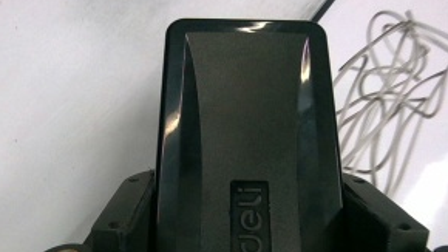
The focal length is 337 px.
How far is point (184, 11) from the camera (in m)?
0.171
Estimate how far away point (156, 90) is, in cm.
15.4
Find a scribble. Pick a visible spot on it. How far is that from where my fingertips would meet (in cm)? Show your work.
Where the fingertips would meet: pixel (242, 197), depth ≈ 11.4 cm
Scribble: pixel (386, 90), depth ≈ 15.3 cm
Forward = object depth − fingertip depth = 15.3 − 11.4 = 3.9 cm
Right of the fingertips ≈ 7.0 cm
Down from the fingertips ≈ -4.6 cm
Straight-line distance = √(forward² + right² + down²) = √(3.9² + 7.0² + (-4.6)²) = 9.2 cm
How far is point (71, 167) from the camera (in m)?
0.139
